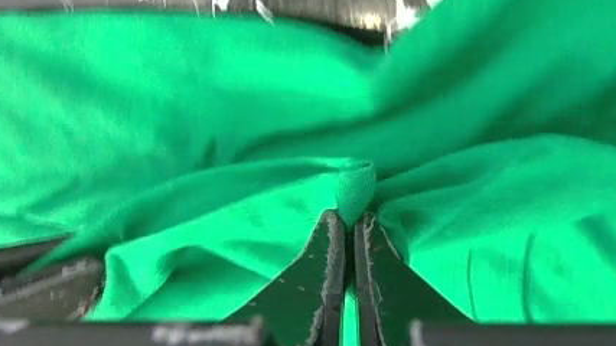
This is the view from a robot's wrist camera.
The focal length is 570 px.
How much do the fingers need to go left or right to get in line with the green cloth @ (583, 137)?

right by 2.6 inches

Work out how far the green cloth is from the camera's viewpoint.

about 6.3 inches

